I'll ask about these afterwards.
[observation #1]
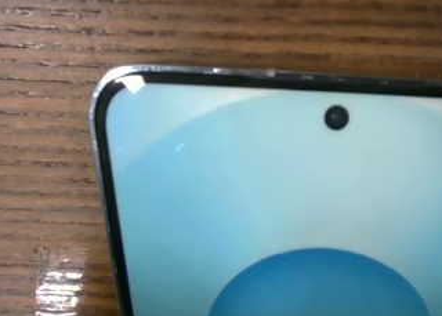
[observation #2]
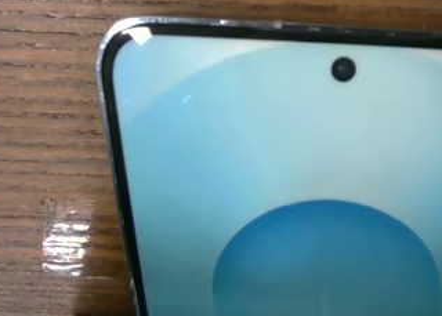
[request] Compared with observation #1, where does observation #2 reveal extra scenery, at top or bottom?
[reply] bottom
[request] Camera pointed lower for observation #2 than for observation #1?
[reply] yes
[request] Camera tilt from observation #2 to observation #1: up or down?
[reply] up
